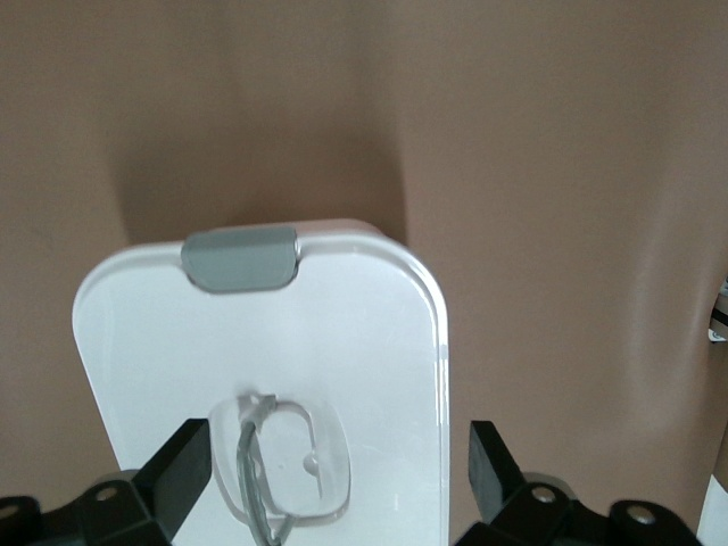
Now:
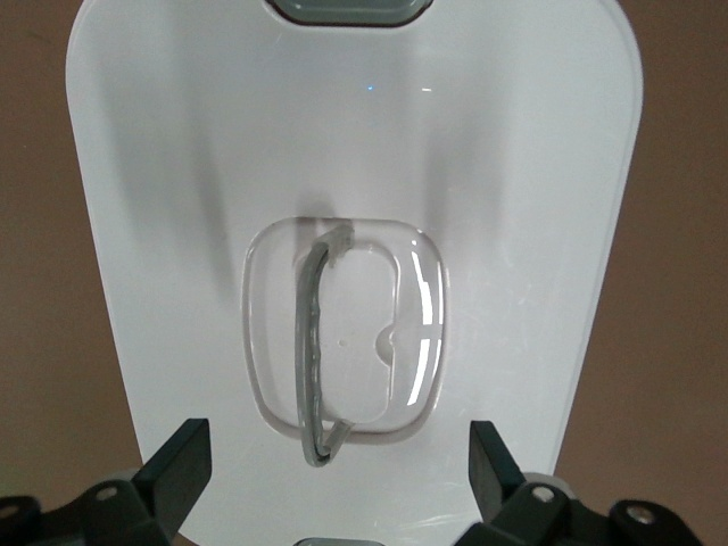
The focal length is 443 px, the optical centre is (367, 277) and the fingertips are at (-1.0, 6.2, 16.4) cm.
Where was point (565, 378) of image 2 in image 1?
[435, 473]
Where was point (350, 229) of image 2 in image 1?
[272, 399]
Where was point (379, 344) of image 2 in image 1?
[305, 464]
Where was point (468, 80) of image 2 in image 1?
[328, 315]
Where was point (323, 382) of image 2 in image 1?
[272, 492]
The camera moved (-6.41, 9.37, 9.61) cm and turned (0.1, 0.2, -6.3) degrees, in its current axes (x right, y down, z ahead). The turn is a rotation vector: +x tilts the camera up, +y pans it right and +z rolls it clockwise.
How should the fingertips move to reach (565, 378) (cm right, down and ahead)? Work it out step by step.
Match in image 1: (435, 473)
Lens distortion: small
Corrected for the turn = (435, 473) rotated by (-0.1, -0.2, 6.3) degrees = (412, 480)
Shift in x = 412 - 565 = -153 px
Pixels from centre = 412 - 367 = 45 px
Depth = (focal length × move right - pixels from centre × move ahead) / shift = (443 × (-6.41) - 45 × 9.61) / (-153) = (-2839.63 - 432.45) / (-153) = -3272.08 / (-153) = 21.4 cm
Right of the camera = (x - centre x) × depth / focal length = (565 - 367) × 21.4 / 443 = 9.6 cm
Down from the camera = (y - centre y) × depth / focal length = (378 - 277) × 21.4 / 443 = 4.9 cm
Offset = (right, down, depth) - fingertips = (9.6, 4.9, 21.4) - (-1.0, 6.2, 16.4) = (10.6, -1.3, 5.0) cm
If I closed now, would that point be between the fingertips? no
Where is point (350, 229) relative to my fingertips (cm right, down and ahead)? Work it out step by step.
Match in image 1: (272, 399)
Lens distortion: small
Corrected for the turn = (272, 399) rotated by (-0.1, -0.2, 6.3) degrees = (257, 389)
Shift in y = 389 - 229 = 160 px
Pixels from centre = 389 - 277 = 112 px
Depth = (focal length × move down - pixels from centre × move ahead) / shift = (443 × 9.37 - 112 × 9.61) / 160 = (4150.91 - 1076.32) / 160 = 3074.59 / 160 = 19.2 cm
Right of the camera = (x - centre x) × depth / focal length = (350 - 367) × 19.2 / 443 = -0.7 cm
Down from the camera = (y - centre y) × depth / focal length = (229 - 277) × 19.2 / 443 = -2.1 cm
Offset = (right, down, depth) - fingertips = (-0.7, -2.1, 19.2) - (-1.0, 6.2, 16.4) = (0.3, -8.3, 2.8) cm
If I closed now, would that point be between the fingertips? no
